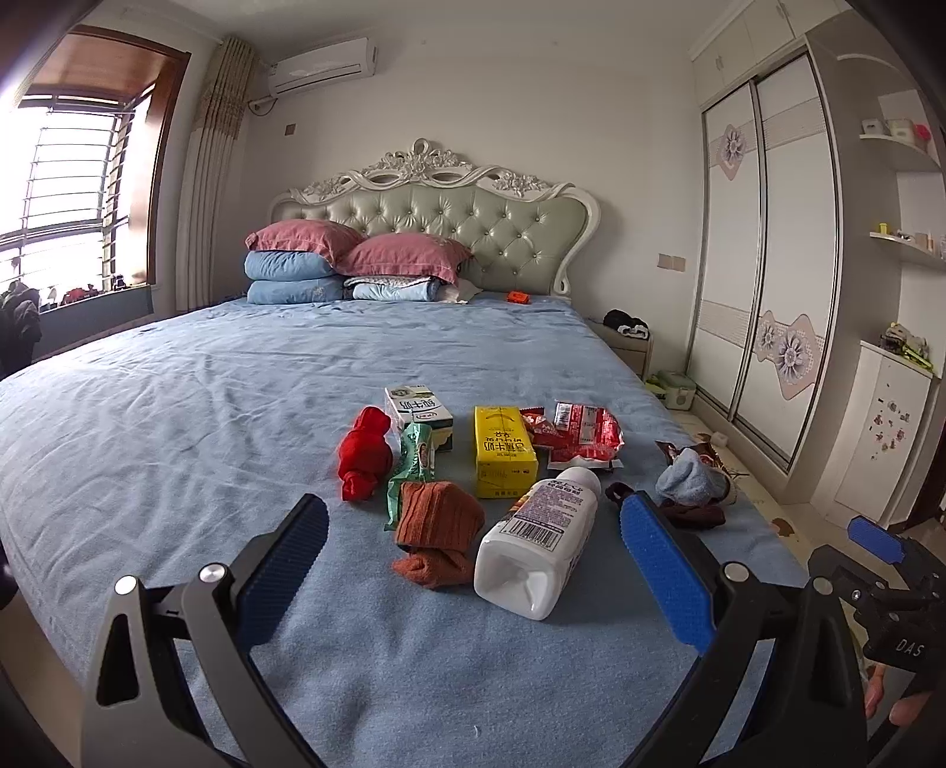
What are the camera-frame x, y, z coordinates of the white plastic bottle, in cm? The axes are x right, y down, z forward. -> 3.1, 7.6, 17.4
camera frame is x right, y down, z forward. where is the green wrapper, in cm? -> -4.9, 5.6, 27.6
